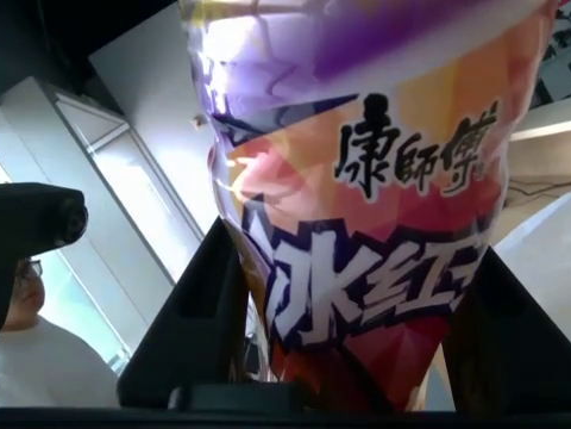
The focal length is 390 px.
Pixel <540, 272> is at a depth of 0.443 m.
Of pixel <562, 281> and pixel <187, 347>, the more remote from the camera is pixel <562, 281>.
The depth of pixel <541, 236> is 0.423 m.
